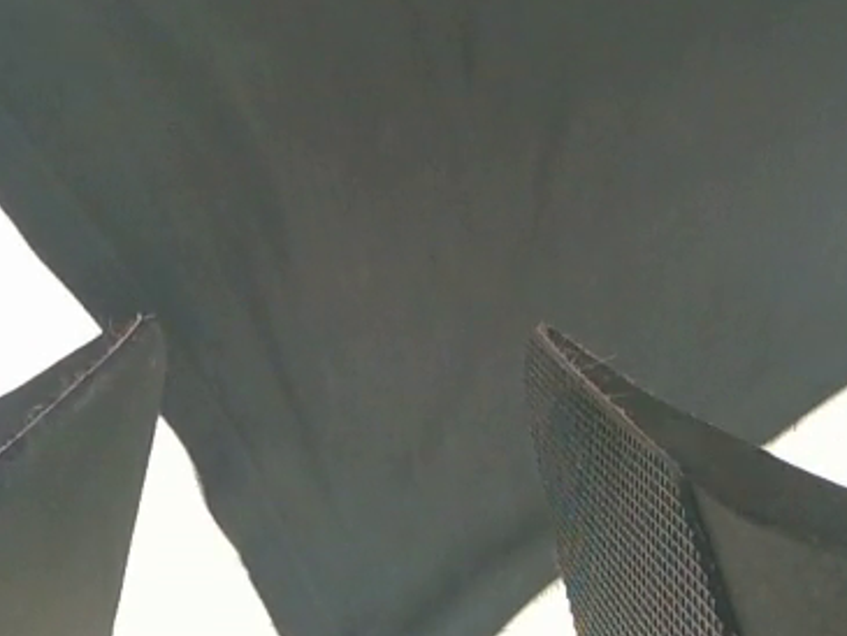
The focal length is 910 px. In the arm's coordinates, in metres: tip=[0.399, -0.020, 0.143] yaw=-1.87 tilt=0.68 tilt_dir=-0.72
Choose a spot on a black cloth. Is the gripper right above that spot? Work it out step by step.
Black cloth: pixel (379, 24)
Going straight down, the gripper lands at: (206, 195)
Gap right in the image ≈ 0.050 m
Gap up in the image ≈ 0.047 m
Image right, in the arm's axes = (cos(yaw), sin(yaw)) = (cos(-1.87), sin(-1.87)) = (-0.295, -0.956)
Image up, in the arm's axes = (-sin(yaw), cos(yaw)) = (0.956, -0.295)
Move = gap right · image right + gap up · image up = 0.050 · (-0.295, -0.956) + 0.047 · (0.956, -0.295) = (0.030, -0.062) m
Goal = tip + move = (0.399, -0.020) + (0.030, -0.062) = (0.429, -0.082) m
Distance to move = √(0.030² + (-0.062)²) = 0.069 m
Lined up (within 0.02 m)? 0.069 ≥ 0.02, so no
